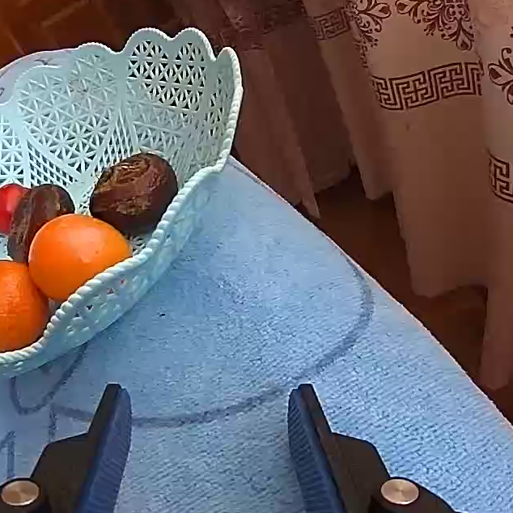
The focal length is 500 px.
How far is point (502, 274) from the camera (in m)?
0.52
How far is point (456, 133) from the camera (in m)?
0.60
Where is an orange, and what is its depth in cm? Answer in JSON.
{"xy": [73, 250], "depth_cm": 17.5}
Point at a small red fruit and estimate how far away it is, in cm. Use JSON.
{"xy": [6, 198], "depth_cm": 24.4}
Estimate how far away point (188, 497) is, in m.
0.13
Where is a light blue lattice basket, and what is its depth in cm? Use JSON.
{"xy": [69, 118], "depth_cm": 27.6}
